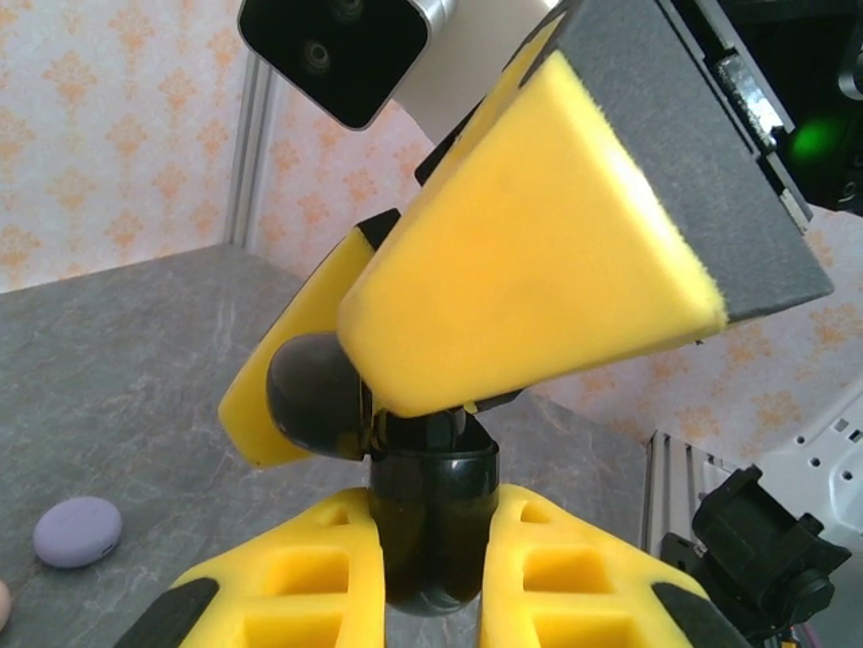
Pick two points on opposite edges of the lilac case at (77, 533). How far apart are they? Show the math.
True span ≈ 4.7 cm
Edges: (77, 497), (77, 567)
Span in pixels = 567 - 497 = 70 px
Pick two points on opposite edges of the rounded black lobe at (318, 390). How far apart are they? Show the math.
True span ≈ 1.8 cm
Edges: (318, 334), (318, 452)
Span in pixels = 452 - 334 = 118 px
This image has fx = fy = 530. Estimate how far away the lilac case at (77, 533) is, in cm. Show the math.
Depth = focal length × true span / span in pixels = 530 × 4.7 / 70 = 35.6 cm
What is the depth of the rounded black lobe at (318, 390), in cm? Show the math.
Depth = focal length × true span / span in pixels = 530 × 1.8 / 118 = 8.1 cm
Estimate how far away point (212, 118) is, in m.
0.77
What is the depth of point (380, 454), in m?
0.08
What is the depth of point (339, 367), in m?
0.08
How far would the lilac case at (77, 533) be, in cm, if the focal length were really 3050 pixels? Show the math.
Depth = focal length × true span / span in pixels = 3050 × 4.7 / 70 = 204.8 cm
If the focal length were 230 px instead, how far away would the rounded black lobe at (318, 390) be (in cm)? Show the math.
Depth = focal length × true span / span in pixels = 230 × 1.8 / 118 = 3.5 cm
